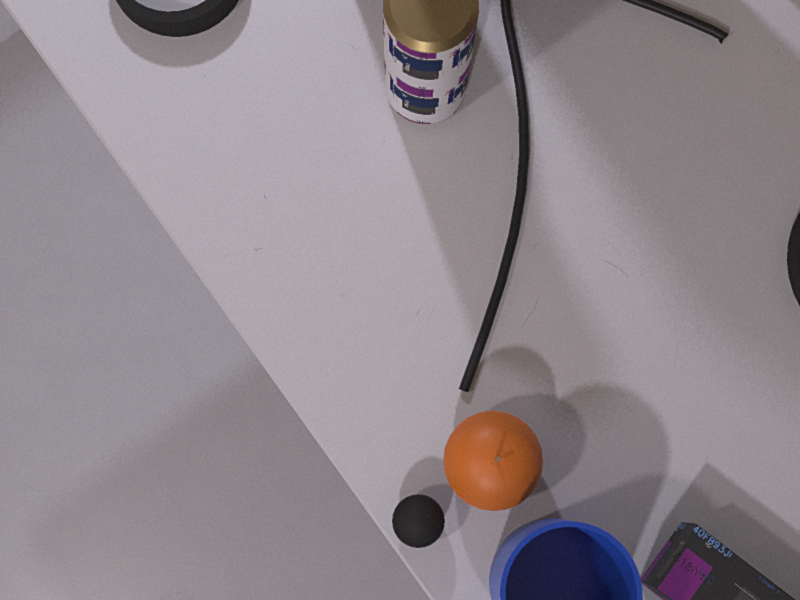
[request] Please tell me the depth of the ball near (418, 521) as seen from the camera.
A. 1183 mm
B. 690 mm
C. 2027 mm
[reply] B. 690 mm
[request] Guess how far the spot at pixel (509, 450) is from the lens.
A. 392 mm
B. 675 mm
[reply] B. 675 mm
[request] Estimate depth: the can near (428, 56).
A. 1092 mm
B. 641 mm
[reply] B. 641 mm
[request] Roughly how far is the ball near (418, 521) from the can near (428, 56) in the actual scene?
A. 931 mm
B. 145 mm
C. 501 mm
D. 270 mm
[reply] D. 270 mm
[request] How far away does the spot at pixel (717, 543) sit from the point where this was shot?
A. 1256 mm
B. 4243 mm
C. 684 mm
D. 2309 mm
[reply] C. 684 mm
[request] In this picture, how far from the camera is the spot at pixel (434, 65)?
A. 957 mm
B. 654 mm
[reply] B. 654 mm
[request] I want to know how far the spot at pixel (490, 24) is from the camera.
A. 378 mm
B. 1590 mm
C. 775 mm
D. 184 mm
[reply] C. 775 mm
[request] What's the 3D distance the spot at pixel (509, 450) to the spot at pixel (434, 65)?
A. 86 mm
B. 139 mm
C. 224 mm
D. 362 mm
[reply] C. 224 mm
